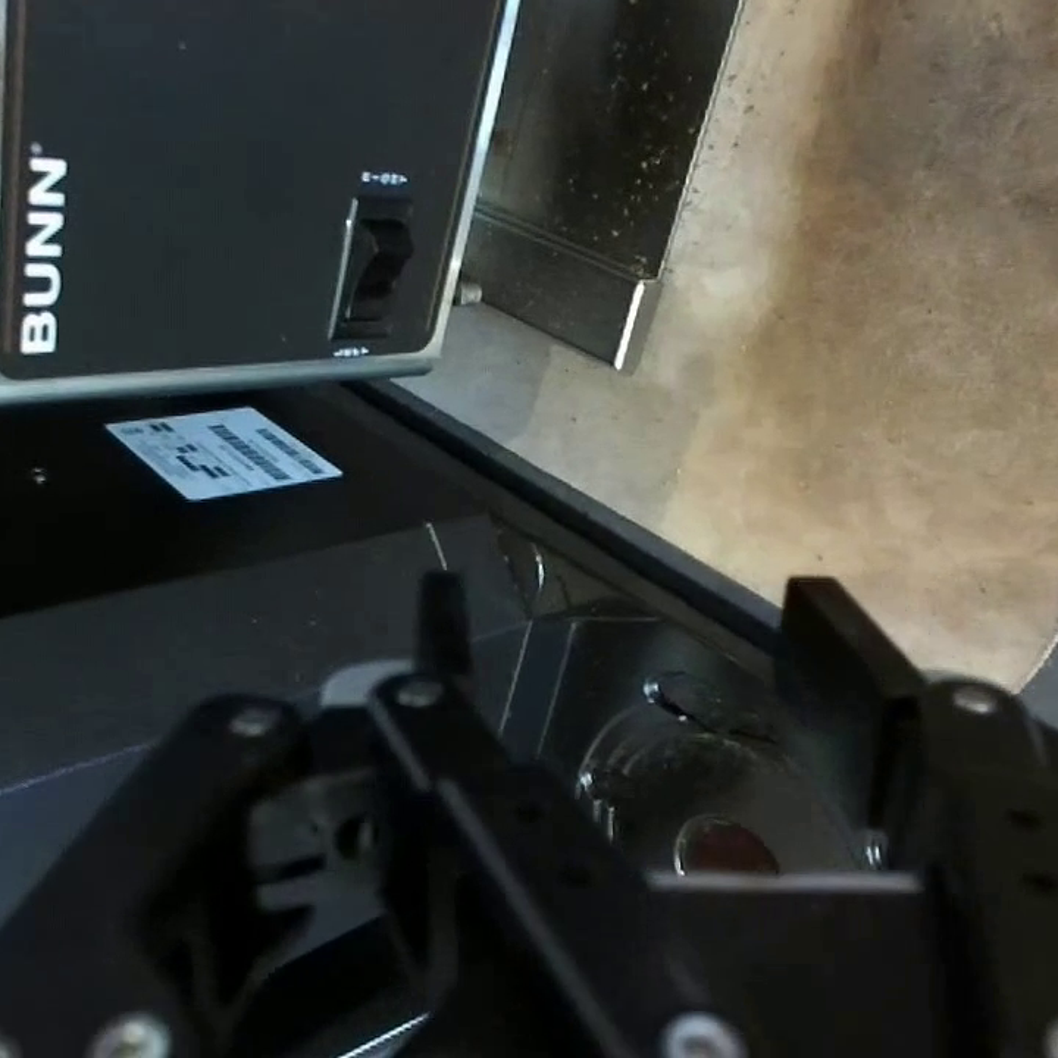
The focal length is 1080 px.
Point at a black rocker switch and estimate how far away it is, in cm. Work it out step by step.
Pixel: (379, 252)
Edges: (364, 339), (386, 199)
Size in pixels = sqrt((386 - 364)**2 + (339 - 199)**2) = 142 px
Actual size ~ 4.2 cm
Depth = focal length * actual size / size in pixels = 1080 * 4.2 / 142 = 31.9 cm
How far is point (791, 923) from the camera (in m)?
0.091
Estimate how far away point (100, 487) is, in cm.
41.1
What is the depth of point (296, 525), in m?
0.420
